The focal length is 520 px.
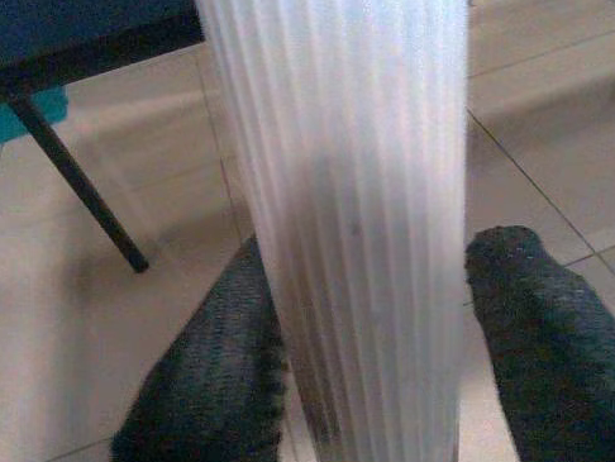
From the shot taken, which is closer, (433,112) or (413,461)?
(433,112)

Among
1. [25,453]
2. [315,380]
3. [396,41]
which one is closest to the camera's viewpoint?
[396,41]

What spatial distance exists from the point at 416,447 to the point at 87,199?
2.575ft

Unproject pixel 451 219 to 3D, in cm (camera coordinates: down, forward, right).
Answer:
(-0.1, 6.0, 1.7)

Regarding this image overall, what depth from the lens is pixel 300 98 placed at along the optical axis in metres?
0.053

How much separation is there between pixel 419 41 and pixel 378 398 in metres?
0.047

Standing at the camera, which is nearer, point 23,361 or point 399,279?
point 399,279

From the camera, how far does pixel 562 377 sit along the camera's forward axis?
0.061 m

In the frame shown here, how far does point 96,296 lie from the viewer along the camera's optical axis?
925 millimetres

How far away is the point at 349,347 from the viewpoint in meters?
0.066

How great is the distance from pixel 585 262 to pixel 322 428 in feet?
2.727

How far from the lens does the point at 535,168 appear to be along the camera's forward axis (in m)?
0.904

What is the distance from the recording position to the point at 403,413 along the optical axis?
72 millimetres

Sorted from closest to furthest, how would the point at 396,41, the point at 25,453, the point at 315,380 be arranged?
the point at 396,41 → the point at 315,380 → the point at 25,453

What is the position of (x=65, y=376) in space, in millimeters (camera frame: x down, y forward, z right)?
(234, 849, -388)

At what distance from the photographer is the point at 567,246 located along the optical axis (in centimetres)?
80.7

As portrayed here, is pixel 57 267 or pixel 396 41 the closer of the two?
pixel 396 41

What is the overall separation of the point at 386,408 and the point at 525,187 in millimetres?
905

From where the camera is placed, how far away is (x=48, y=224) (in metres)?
1.057

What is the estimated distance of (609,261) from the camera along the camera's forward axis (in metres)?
0.776

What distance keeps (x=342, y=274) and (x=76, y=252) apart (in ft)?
3.394

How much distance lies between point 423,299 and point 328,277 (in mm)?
12

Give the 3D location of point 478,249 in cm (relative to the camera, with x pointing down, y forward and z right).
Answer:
(0.3, 8.7, 3.0)
